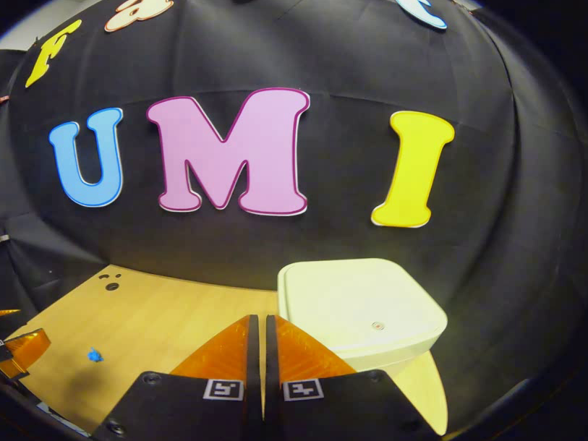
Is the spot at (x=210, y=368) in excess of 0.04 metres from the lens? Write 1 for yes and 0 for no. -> 1
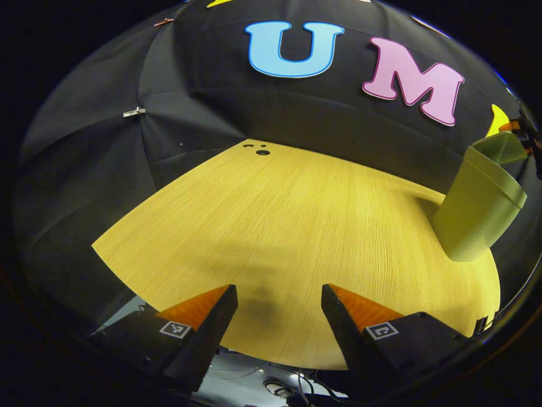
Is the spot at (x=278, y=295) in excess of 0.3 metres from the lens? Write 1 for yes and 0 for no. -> 0
